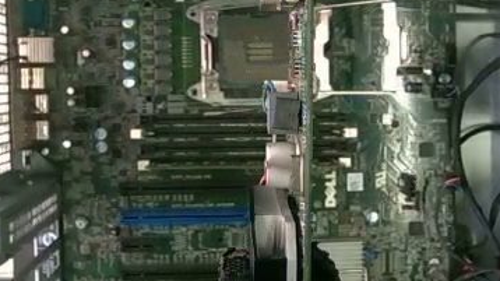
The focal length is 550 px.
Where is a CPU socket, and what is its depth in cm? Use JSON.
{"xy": [246, 39], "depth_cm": 39.0}
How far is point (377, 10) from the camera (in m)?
0.394
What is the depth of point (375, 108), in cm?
39.9
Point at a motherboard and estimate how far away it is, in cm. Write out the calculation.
Pixel: (150, 49)
Edges: (21, 122), (446, 122)
Apparent size = 446 - 21 = 425 px
Real size ≈ 30.0 cm
Distance from the camera = focal length * real size / apparent size = 550 * 30.0 / 425 = 38.8 cm
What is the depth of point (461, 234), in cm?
40.9
